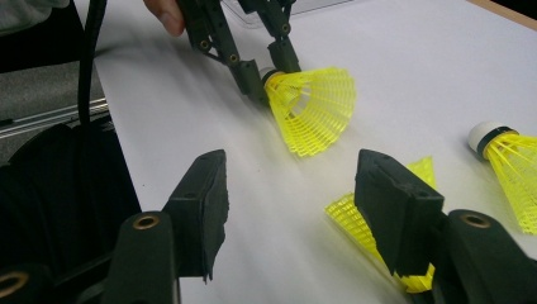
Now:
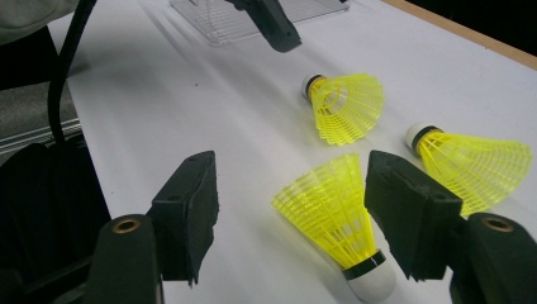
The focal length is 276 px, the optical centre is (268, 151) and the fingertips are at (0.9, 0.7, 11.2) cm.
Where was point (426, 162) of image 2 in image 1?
[499, 168]
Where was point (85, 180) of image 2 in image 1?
[113, 168]
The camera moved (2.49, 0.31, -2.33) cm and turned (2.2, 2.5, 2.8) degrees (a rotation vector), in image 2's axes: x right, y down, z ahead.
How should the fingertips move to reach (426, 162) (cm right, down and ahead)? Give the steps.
In image 1: (499, 168)
Lens distortion: small
Without the rotation = (499, 168) rotated by (-2.2, -2.5, -2.8) degrees = (481, 167)
Parallax in x = 481 - 426 = 55 px
Pixels from centre = 481 - 268 = 213 px
Depth = (focal length * move right - pixels from centre * move ahead) / parallax = (276 * 2.49 - 213 * (-2.33)) / 55 = (687.24 - (-496.29)) / 55 = 1183.53 / 55 = 21.5 cm
Right of the camera ≈ 12.5 cm
Down from the camera ≈ 0.8 cm
Offset = (right, down, depth) - fingertips = (12.5, 0.8, 21.5) - (0.9, 0.7, 11.2) = (11.6, 0.1, 10.3) cm
Would closing now pinch that exact spot? no
